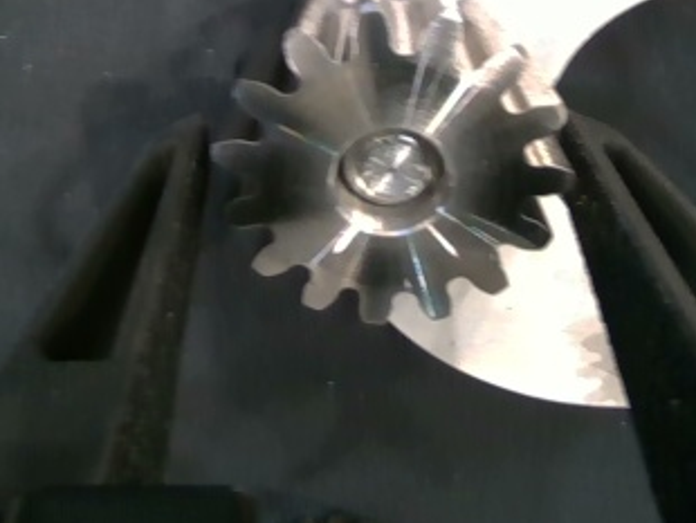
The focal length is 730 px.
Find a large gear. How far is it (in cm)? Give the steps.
Location: (398, 171)
Edges: (303, 266), (497, 42)
Apparent span = √((497 − 303)² + (266 − 42)²) = 296 px
Actual span ≈ 4.2 cm
Distance from the camera = focal length × actual span ÷ apparent span = 730 × 4.2 ÷ 296 = 10.4 cm
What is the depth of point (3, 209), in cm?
15.4
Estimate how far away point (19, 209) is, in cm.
15.4
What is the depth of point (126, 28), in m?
0.134
